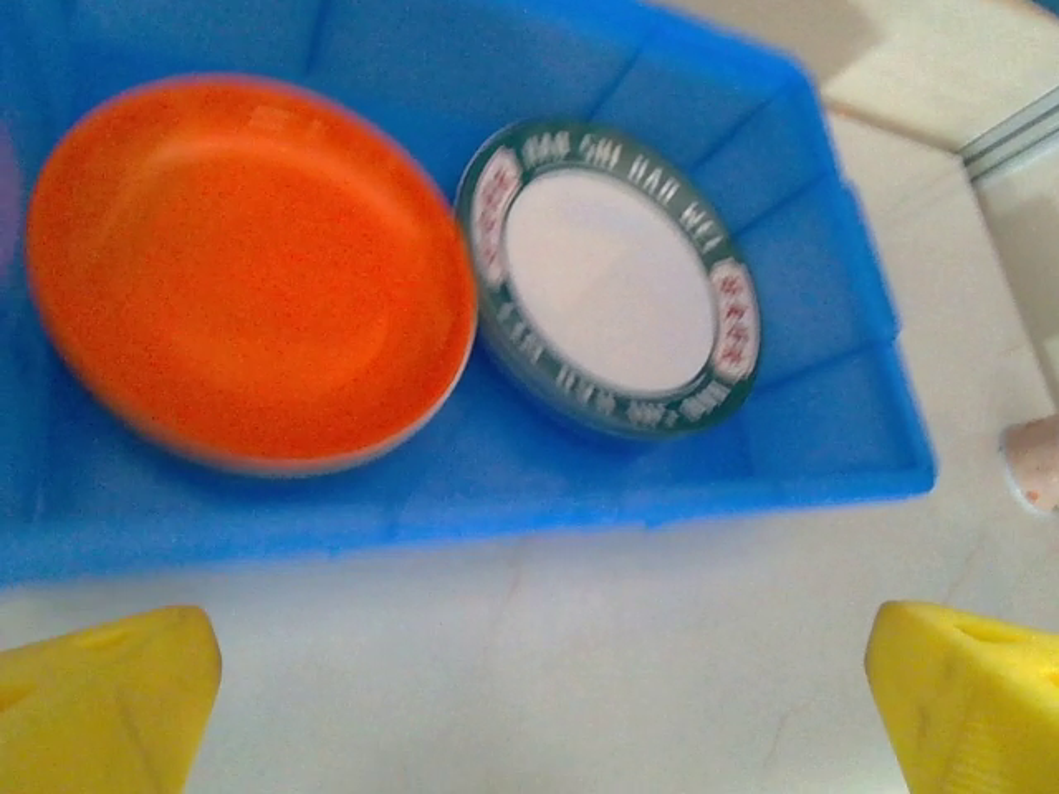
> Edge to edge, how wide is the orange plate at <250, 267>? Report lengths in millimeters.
Around 149 mm, I'd say.
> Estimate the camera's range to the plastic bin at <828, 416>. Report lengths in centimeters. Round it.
Looks like 33 cm.
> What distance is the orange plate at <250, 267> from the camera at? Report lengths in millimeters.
Its depth is about 243 mm.
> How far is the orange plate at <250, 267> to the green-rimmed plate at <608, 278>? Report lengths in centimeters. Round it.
Close to 18 cm.
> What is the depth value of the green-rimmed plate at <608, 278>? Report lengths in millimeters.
The green-rimmed plate at <608, 278> sits about 344 mm away.
